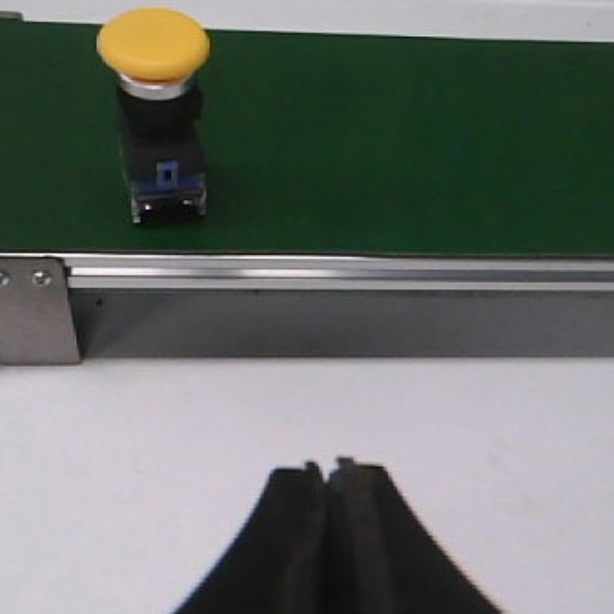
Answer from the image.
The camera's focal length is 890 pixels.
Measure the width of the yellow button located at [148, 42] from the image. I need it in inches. 1.5
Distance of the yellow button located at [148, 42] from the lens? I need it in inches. 12.5
